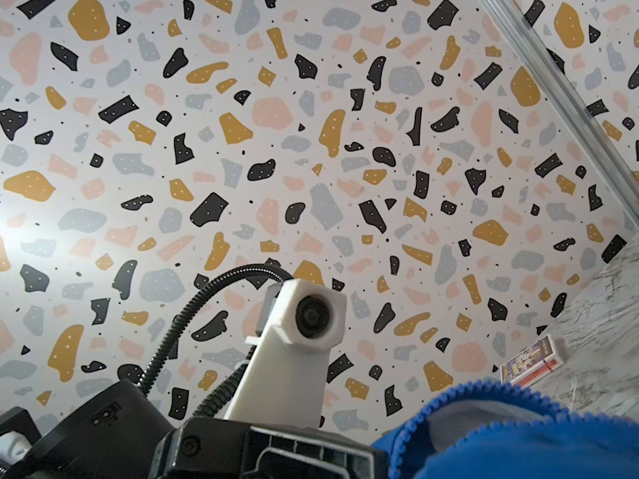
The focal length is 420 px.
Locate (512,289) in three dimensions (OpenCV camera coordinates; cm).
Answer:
(33.8, 8.1, 66.8)

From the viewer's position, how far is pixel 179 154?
0.727 m

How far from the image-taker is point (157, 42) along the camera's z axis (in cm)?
75.1

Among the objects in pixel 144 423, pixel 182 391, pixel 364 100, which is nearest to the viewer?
pixel 144 423

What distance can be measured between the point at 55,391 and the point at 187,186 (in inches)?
12.96

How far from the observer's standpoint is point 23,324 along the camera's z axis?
0.695m

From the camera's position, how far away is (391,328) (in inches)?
26.52

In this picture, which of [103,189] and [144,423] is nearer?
[144,423]

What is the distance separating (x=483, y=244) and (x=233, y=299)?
0.420 metres

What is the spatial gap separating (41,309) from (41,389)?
105 mm

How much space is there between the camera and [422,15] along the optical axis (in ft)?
2.392

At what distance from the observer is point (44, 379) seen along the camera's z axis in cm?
68.4

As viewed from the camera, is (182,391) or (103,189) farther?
(103,189)

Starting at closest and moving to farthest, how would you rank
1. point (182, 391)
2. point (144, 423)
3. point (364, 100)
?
point (144, 423) → point (182, 391) → point (364, 100)

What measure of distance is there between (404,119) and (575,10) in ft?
0.997

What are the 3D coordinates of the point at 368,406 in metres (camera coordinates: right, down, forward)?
(0.082, 0.255, 0.661)

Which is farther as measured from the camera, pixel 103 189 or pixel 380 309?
pixel 103 189

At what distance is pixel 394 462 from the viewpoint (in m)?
0.114

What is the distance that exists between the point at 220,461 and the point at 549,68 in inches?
29.79

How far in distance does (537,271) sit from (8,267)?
2.649ft

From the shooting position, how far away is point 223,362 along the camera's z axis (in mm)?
682

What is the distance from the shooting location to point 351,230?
2.289ft

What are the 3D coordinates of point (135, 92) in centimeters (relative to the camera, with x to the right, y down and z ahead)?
(-26.7, -20.9, 74.2)
